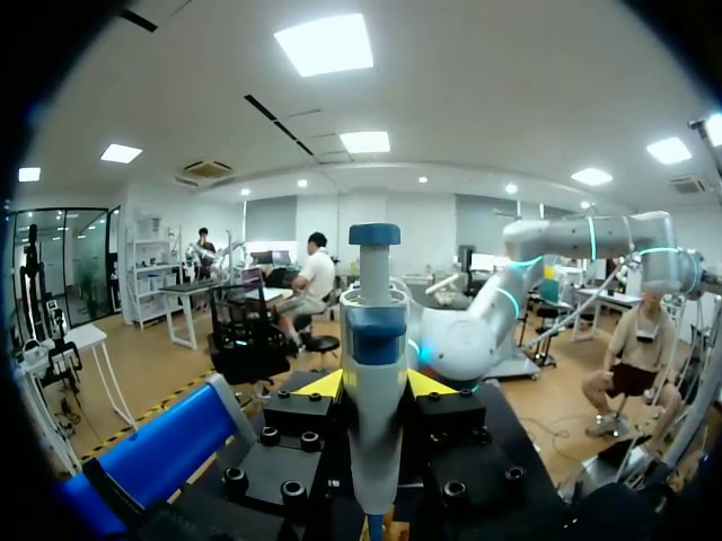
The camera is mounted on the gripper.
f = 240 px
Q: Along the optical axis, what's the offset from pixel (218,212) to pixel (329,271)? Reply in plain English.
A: Depth difference is -2.44 m.
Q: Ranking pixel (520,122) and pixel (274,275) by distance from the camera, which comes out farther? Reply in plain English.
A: Pixel (274,275) is further away.
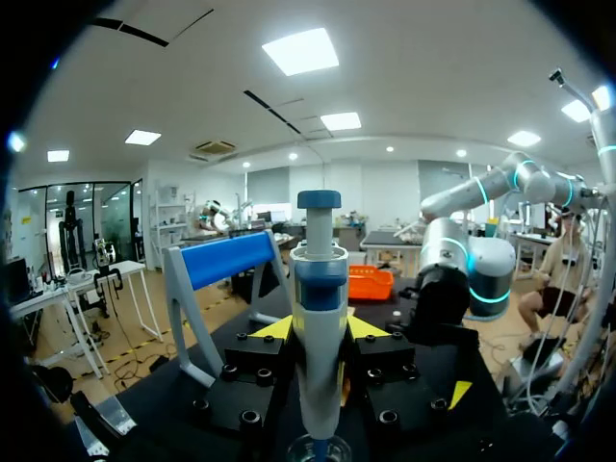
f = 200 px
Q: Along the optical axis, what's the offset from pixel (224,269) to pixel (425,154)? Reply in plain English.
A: Depth difference is 3.94 m.
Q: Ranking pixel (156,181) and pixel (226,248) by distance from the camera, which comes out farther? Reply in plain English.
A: Pixel (156,181) is further away.
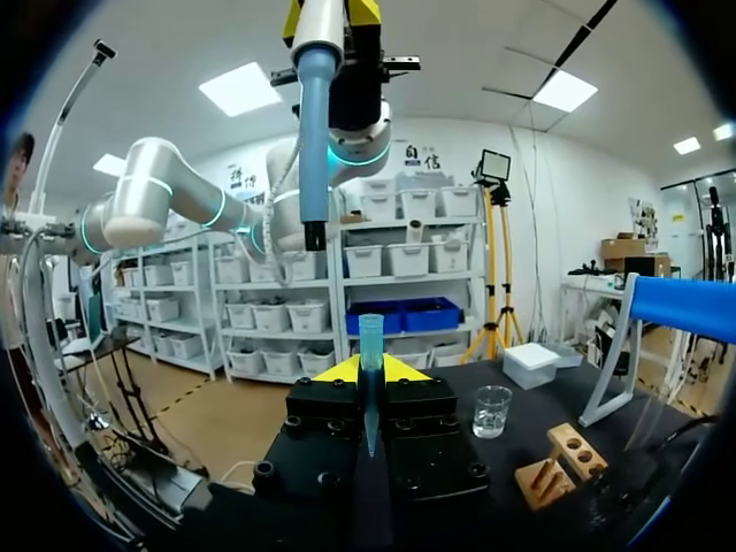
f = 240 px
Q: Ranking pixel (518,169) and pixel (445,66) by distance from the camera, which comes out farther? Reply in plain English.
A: Pixel (518,169) is further away.
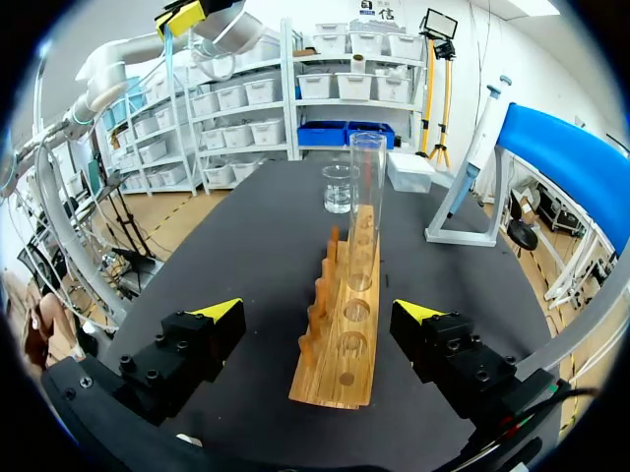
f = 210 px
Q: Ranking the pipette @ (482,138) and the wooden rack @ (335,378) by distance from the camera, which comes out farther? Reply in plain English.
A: The pipette is further away.
